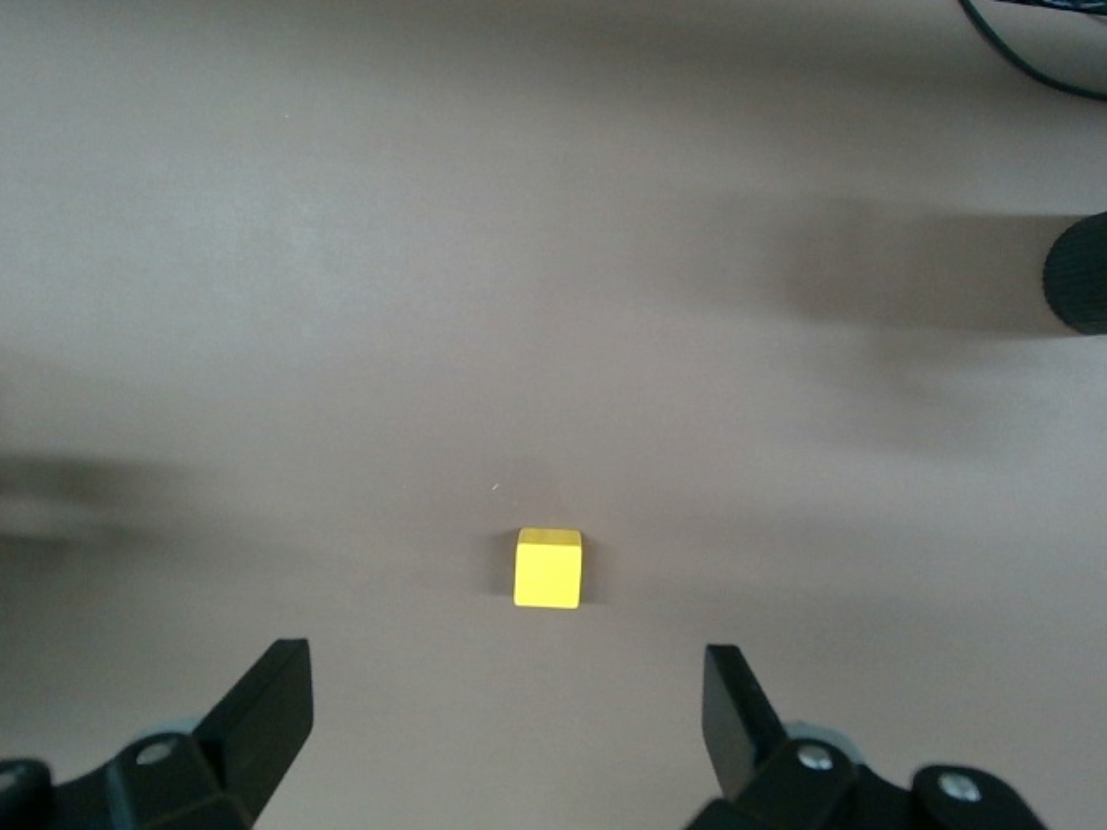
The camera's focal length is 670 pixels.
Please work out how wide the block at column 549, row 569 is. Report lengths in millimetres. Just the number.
51
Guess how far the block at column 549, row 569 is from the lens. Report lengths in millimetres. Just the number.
507
